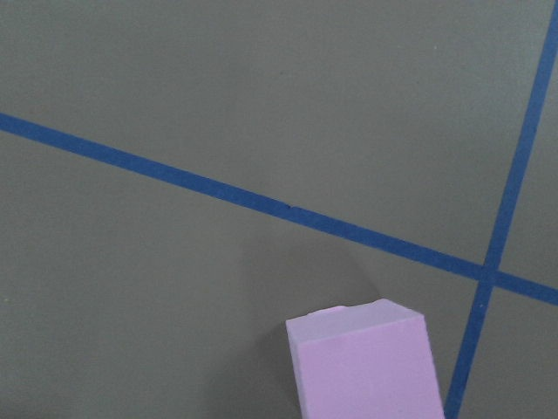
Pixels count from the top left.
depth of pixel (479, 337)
9.6 inches
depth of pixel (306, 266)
9.5 inches
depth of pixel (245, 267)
9.4 inches
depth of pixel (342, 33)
9.9 inches
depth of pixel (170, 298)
9.3 inches
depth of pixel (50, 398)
9.0 inches
